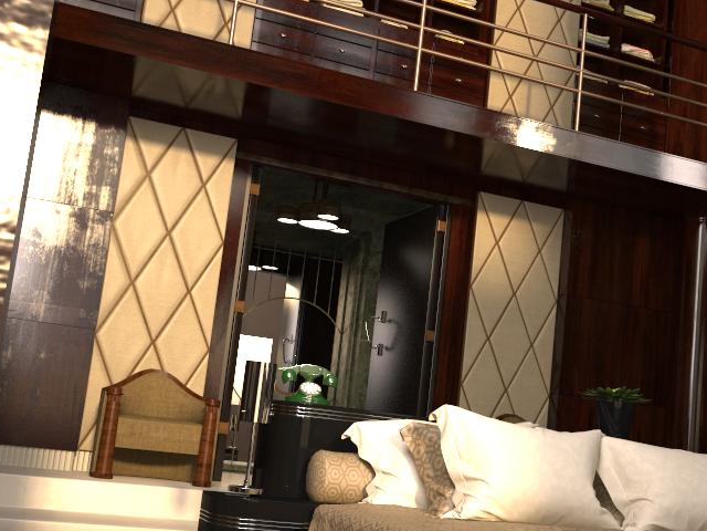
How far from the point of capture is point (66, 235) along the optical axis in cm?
501

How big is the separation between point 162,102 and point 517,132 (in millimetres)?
1874

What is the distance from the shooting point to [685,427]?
5.70 m

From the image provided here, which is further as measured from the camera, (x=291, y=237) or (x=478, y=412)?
(x=291, y=237)

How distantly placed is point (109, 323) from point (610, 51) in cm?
375

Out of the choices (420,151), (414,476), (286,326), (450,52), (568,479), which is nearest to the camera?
(568,479)

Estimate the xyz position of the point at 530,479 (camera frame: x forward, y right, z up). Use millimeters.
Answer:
(2507, 460, -555)

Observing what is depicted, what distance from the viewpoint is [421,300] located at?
6009mm

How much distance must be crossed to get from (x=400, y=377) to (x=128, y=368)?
176cm

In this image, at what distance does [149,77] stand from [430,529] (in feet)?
10.9

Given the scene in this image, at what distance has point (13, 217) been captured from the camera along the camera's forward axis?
0.63 metres

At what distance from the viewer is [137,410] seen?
16.2ft

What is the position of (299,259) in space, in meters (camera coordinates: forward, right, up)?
(7.52, -0.41, 0.04)

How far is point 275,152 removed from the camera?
5.68m

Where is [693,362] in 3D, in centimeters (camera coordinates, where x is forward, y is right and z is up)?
(577, 203, -58)

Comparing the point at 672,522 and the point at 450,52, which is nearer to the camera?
the point at 672,522

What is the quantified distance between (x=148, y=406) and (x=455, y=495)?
2.77m

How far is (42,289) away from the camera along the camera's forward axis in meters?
4.94

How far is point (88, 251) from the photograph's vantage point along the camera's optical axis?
5.04 meters

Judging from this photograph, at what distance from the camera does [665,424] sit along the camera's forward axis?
19.2 feet

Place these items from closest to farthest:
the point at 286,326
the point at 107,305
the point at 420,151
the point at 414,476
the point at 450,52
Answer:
the point at 414,476
the point at 107,305
the point at 420,151
the point at 450,52
the point at 286,326

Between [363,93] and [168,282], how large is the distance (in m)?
1.43
